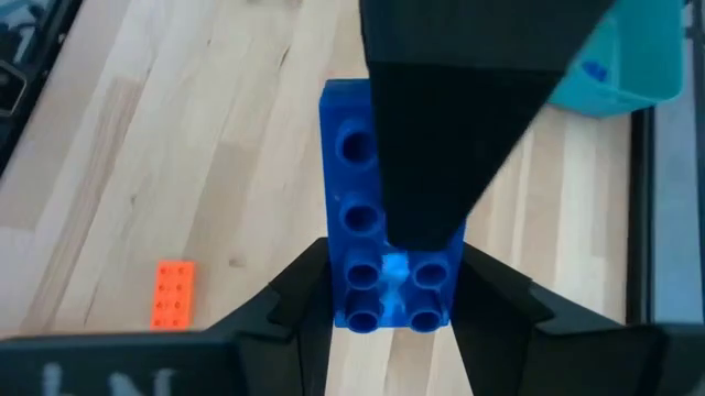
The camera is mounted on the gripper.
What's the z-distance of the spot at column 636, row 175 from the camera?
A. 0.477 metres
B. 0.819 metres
A
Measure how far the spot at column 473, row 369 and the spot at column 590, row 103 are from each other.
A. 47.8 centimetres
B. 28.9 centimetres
A
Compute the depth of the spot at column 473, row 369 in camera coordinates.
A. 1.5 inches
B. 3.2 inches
B
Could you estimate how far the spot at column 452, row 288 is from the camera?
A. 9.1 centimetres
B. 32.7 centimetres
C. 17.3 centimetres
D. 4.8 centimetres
A
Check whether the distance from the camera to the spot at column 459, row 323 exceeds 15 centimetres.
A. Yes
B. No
B
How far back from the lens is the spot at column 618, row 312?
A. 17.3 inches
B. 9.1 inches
A
